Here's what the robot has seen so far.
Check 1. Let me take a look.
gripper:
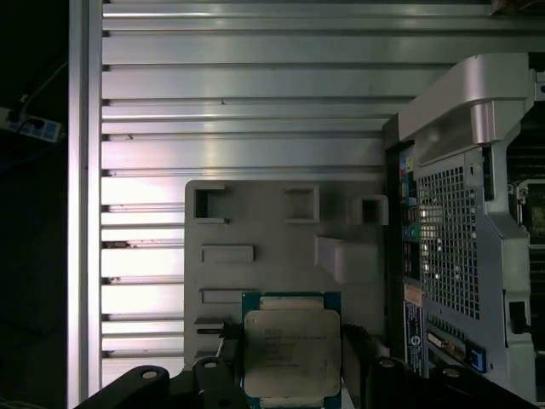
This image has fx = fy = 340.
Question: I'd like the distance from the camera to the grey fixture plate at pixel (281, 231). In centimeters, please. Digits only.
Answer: 36.7

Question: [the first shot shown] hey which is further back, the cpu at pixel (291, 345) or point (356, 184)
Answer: point (356, 184)

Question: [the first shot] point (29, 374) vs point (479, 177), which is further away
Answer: point (29, 374)

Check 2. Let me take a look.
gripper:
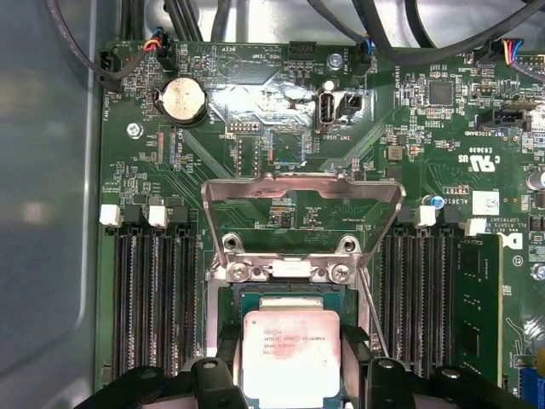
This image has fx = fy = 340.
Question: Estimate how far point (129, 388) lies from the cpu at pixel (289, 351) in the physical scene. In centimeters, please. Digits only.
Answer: 7.3

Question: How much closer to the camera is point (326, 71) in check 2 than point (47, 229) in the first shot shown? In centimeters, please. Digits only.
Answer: 99.1

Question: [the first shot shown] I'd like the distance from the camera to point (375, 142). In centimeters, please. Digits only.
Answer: 37.9

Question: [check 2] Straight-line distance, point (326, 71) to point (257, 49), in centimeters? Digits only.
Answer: 3.5

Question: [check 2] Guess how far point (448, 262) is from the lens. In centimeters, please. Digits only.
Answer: 15.6

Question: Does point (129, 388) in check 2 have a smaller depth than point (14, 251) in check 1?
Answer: yes

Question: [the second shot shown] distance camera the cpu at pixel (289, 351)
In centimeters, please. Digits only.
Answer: 14.8

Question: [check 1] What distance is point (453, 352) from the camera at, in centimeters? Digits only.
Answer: 28.4

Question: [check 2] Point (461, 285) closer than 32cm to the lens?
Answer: yes

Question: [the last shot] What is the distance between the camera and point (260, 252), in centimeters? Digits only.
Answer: 16.0

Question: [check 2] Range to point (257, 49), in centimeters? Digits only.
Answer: 16.2

